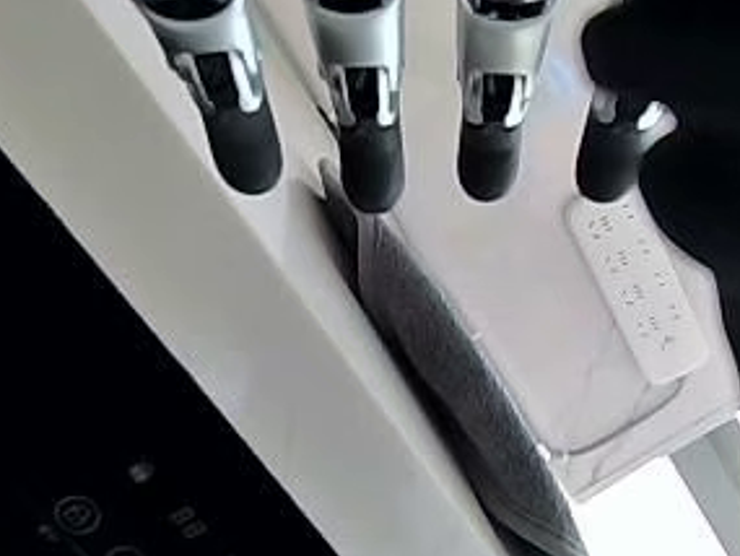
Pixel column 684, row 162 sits 60 millimeters from the camera.
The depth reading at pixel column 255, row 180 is 172 millimeters.
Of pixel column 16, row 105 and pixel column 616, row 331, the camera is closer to pixel column 16, row 105.
